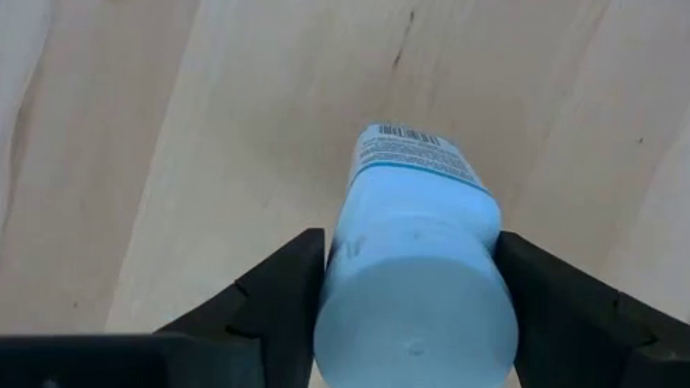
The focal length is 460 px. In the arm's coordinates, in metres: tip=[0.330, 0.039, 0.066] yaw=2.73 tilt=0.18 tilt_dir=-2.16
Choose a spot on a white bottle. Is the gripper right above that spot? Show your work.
White bottle: pixel (414, 305)
Spot straight below the gripper: (414, 254)
Error right in the image ≈ -0.003 m
Error up in the image ≈ -0.001 m
Image right, in the arm's axes = (cos(yaw), sin(yaw)) = (cos(2.73), sin(2.73)) = (-0.916, 0.400)
Image up, in the arm's axes = (-sin(yaw), cos(yaw)) = (-0.400, -0.916)
Move = error right * image right + error up * image up = -0.003 * (-0.916, 0.400) + (-0.001) * (-0.400, -0.916) = (0.003, 0.000) m
New position = tip + move = (0.330, 0.039) + (0.003, 0.000) = (0.333, 0.039) m
Length of the move = sqrt(0.003^2 + 0.000^2) = 0.003 m
Lined up (within 0.02 m)? 0.003 < 0.02, so yes
